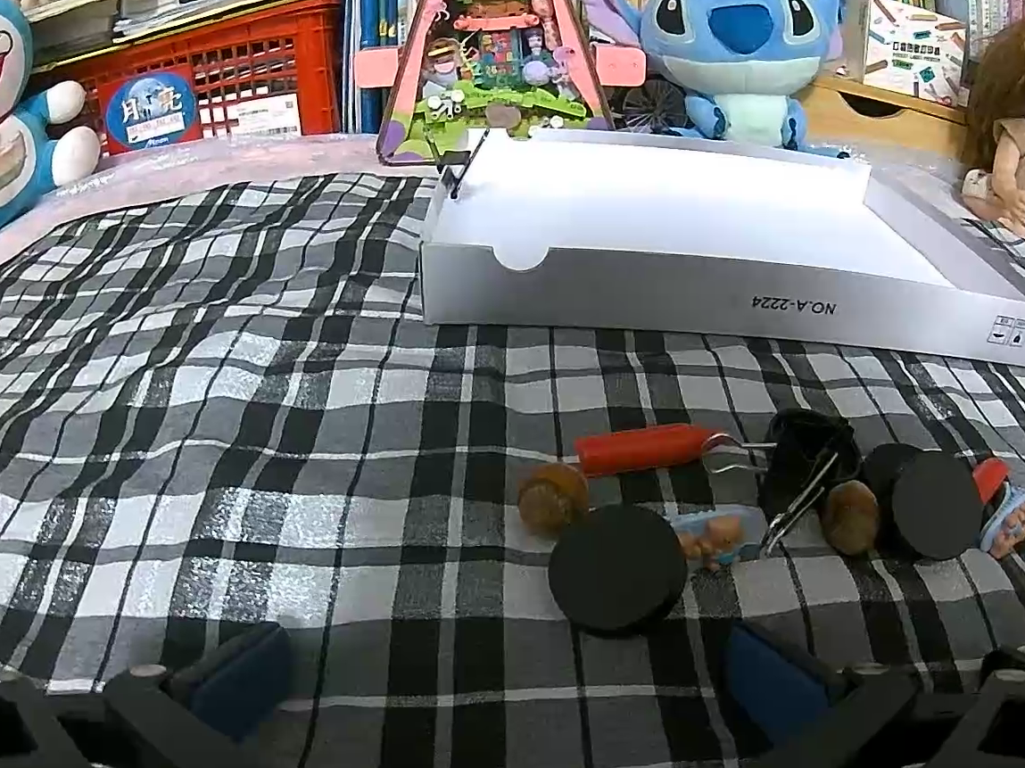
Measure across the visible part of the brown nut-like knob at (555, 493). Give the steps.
Actual span ≈ 2.1 cm
Opposite edges: (522, 523), (580, 472)
Span in pixels = √((580 - 522)² + (523 - 472)²) = 77 px
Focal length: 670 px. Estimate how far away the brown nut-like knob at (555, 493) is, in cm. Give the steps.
Distance = focal length · actual span / span in pixels = 670 · 2.1 / 77 = 18.3 cm
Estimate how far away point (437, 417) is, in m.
0.215
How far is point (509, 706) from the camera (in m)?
0.140
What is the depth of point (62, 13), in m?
0.392
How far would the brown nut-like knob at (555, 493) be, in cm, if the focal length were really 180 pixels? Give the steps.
Distance = focal length · actual span / span in pixels = 180 · 2.1 / 77 = 4.9 cm
